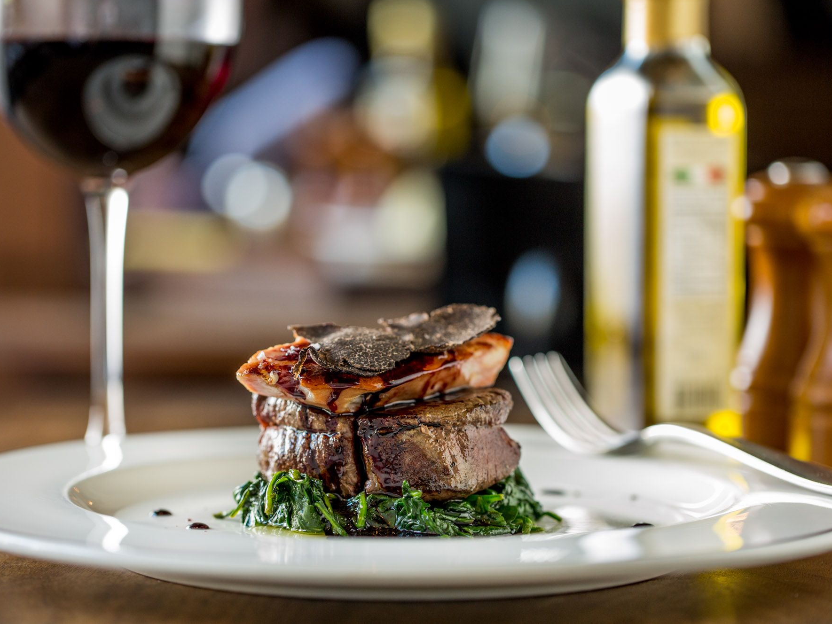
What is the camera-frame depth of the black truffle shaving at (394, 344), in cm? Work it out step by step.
Edge pixels: (308, 350), (494, 326)
Real size across the view ≈ 5.6 cm
Apparent size = √((494 − 308)² + (350 − 326)²) = 188 px
Focal length ≈ 2260 px
Depth = focal length × real size / apparent size = 2260 × 5.6 / 188 = 67.3 cm
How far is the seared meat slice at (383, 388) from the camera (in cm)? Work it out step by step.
Edge pixels: (237, 378), (500, 371)
Real size across the view ≈ 7.9 cm
Apparent size = √((500 − 237)² + (378 − 371)²) = 263 px
Depth = focal length × real size / apparent size = 2260 × 7.9 / 263 = 67.9 cm
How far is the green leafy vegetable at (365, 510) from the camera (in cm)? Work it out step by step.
Edge pixels: (214, 517), (556, 514)
Real size across the view ≈ 10.3 cm
Apparent size = √((556 − 214)² + (517 − 514)²) = 342 px
Depth = focal length × real size / apparent size = 2260 × 10.3 / 342 = 68.1 cm
